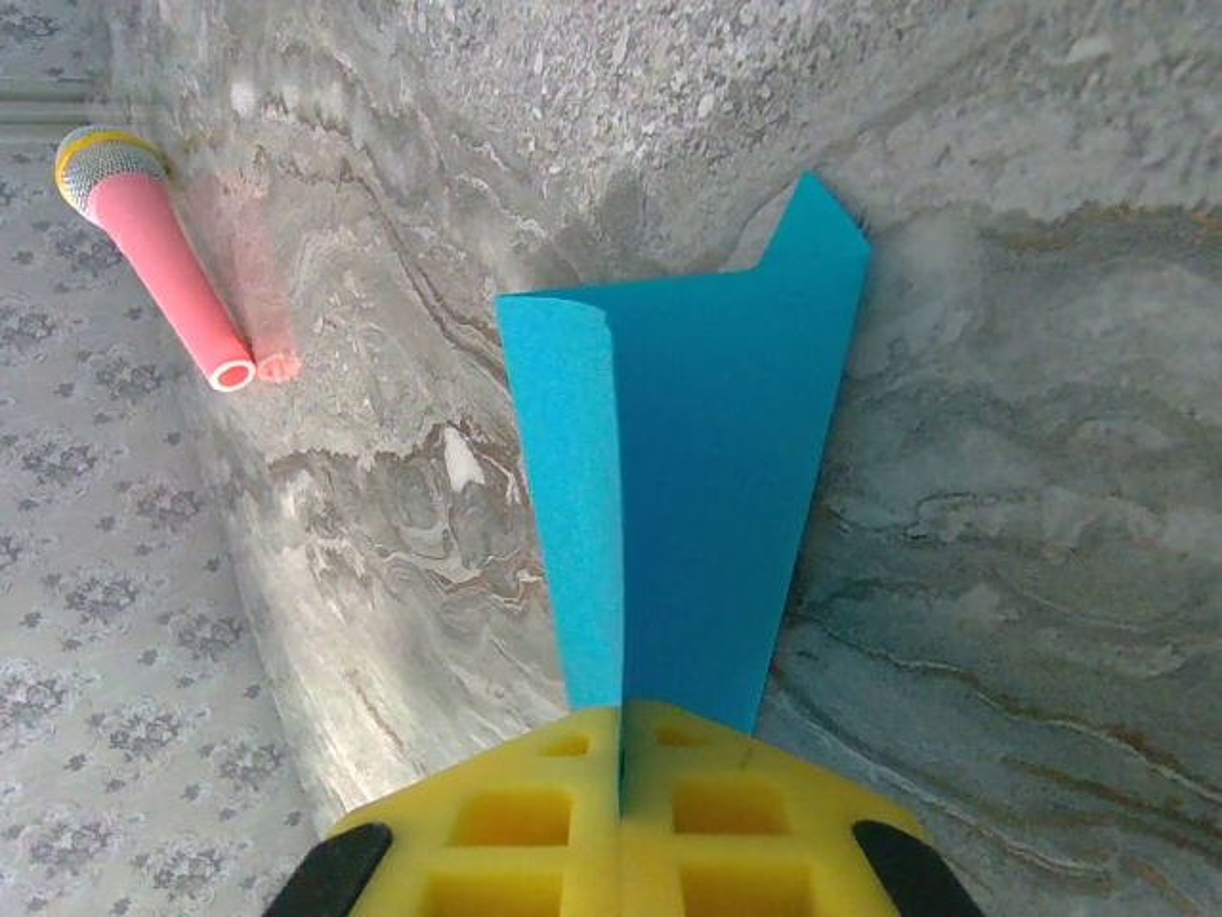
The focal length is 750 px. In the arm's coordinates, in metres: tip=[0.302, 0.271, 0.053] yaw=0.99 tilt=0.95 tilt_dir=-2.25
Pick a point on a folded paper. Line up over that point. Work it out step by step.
Folded paper: pixel (697, 478)
Going straight down, the gripper lands at: (744, 677)
Gap right in the image ~ 0.000 m
Gap up in the image ~ 0.033 m
Image right, in the arm's axes = (cos(yaw), sin(yaw)) = (cos(0.99), sin(0.99)) = (0.549, 0.836)
Image up, in the arm's axes = (-sin(yaw), cos(yaw)) = (-0.836, 0.549)
Move = gap right * image right + gap up * image up = 0.000 * (0.549, 0.836) + 0.033 * (-0.836, 0.549) = (-0.028, 0.018) m
Goal = tip + move = (0.302, 0.271) + (-0.028, 0.018) = (0.274, 0.289) m
Distance to move = sqrt((-0.028)**2 + 0.018**2) = 0.033 m
Lined up before the move (within 0.02 m)? 0.033 >= 0.02, so no
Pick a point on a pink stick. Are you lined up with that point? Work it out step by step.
Pink stick: pixel (163, 249)
Going straight down, the gripper lands at: (744, 677)
Gap right in the image ~ -0.385 m
Gap up in the image ~ 0.039 m
Image right, in the arm's axes = (cos(yaw), sin(yaw)) = (cos(0.99), sin(0.99)) = (0.549, 0.836)
Image up, in the arm's axes = (-sin(yaw), cos(yaw)) = (-0.836, 0.549)
Move = gap right * image right + gap up * image up = -0.385 * (0.549, 0.836) + 0.039 * (-0.836, 0.549) = (-0.244, -0.300) m
Goal = tip + move = (0.302, 0.271) + (-0.244, -0.300) = (0.058, -0.029) m
Distance to move = sqrt((-0.244)**2 + (-0.300)**2) = 0.387 m
Lined up (within 0.02 m)? 0.387 >= 0.02, so no
